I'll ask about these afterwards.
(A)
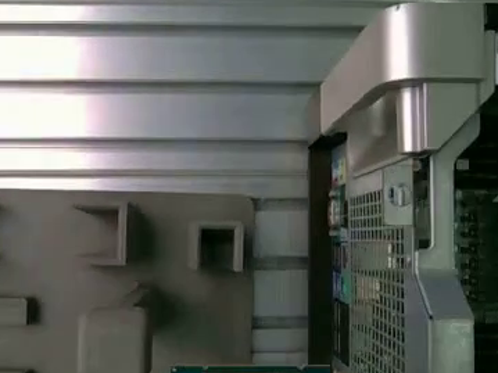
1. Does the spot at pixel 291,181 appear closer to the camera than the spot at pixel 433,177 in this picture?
No
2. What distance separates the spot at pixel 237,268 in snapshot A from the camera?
From the lens, the spot at pixel 237,268 in snapshot A is about 32.3 cm away.
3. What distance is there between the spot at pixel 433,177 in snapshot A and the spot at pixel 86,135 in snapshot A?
The direct distance between the spot at pixel 433,177 in snapshot A and the spot at pixel 86,135 in snapshot A works out to 23.4 cm.
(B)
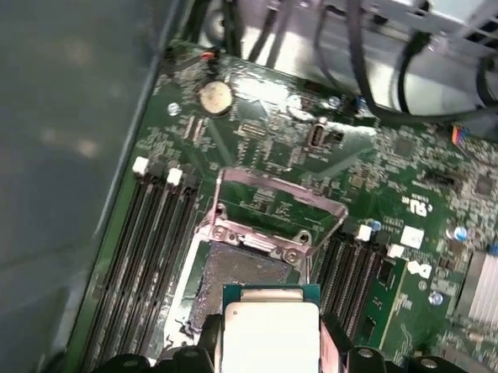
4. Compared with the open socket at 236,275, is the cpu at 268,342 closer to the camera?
Yes
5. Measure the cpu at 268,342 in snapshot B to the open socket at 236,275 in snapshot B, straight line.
The 3D distance between the cpu at 268,342 in snapshot B and the open socket at 236,275 in snapshot B comes to 6.2 cm.
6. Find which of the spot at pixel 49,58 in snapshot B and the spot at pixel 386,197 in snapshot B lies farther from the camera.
As for the spot at pixel 49,58 in snapshot B and the spot at pixel 386,197 in snapshot B, the farther away is the spot at pixel 386,197 in snapshot B.
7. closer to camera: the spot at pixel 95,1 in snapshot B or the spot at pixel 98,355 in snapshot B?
Between the spot at pixel 95,1 in snapshot B and the spot at pixel 98,355 in snapshot B, the lens is nearest to the spot at pixel 95,1 in snapshot B.
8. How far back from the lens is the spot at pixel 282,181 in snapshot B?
The spot at pixel 282,181 in snapshot B sits 21.1 cm from the camera.
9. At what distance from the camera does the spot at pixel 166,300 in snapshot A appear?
The spot at pixel 166,300 in snapshot A appears at a camera distance of 35.5 cm.
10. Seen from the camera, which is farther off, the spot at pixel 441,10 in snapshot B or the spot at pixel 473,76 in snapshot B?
Looking at the spot at pixel 441,10 in snapshot B and the spot at pixel 473,76 in snapshot B, the one further back is the spot at pixel 473,76 in snapshot B.
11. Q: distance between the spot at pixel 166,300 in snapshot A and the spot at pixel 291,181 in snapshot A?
Taking depth into account, the spot at pixel 166,300 in snapshot A and the spot at pixel 291,181 in snapshot A are 11.5 cm apart.
